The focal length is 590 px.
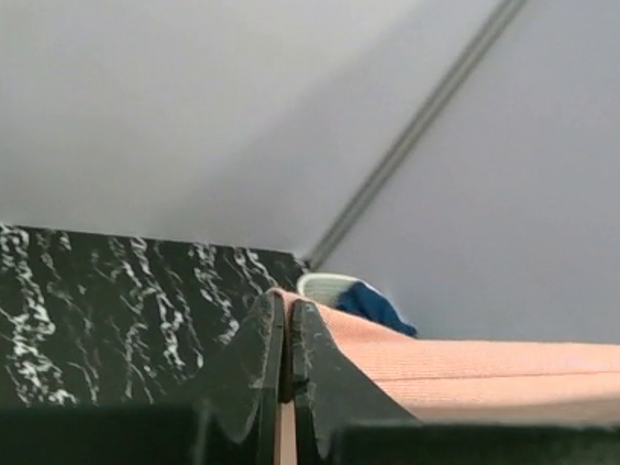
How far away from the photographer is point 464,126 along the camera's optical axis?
3.648 ft

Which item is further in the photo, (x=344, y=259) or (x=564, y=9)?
(x=344, y=259)

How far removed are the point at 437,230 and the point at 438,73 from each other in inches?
11.64

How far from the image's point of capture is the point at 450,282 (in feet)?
3.62

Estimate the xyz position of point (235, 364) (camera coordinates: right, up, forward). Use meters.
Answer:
(-0.012, -0.022, 0.099)

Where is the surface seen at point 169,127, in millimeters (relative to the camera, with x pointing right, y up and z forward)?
(-220, 163, 918)

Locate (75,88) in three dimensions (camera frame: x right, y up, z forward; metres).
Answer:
(-0.321, 0.196, 0.797)

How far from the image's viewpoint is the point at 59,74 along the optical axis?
772 millimetres

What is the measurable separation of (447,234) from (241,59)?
0.50m

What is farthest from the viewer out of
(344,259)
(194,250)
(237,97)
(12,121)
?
(344,259)

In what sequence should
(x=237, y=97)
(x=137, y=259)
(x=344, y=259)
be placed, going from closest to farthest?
(x=237, y=97), (x=137, y=259), (x=344, y=259)

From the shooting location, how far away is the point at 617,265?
90.0 centimetres

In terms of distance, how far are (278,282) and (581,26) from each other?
70.9cm

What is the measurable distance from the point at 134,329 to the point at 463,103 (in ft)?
2.34

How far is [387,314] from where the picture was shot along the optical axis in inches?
44.13

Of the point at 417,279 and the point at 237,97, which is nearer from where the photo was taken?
the point at 237,97

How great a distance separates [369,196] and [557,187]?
1.279ft

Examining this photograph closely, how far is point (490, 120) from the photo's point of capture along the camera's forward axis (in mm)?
1074

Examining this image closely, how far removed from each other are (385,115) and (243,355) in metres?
1.06

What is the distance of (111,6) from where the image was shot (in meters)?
0.74

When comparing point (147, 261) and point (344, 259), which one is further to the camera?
point (344, 259)

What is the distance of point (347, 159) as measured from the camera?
117.2 cm

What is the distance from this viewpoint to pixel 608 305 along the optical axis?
90.6cm
